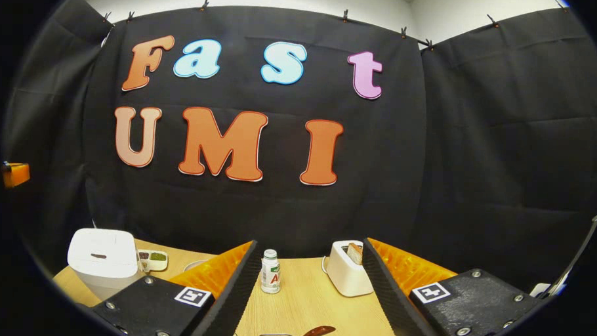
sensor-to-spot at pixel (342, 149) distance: 91.0 centimetres.
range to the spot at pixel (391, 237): 97.5 centimetres.
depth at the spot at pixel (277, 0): 87.4 centimetres.
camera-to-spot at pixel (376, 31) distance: 91.9 centimetres.
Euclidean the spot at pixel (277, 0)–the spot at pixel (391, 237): 168.8 centimetres.
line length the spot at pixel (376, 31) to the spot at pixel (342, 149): 85.4 centimetres.
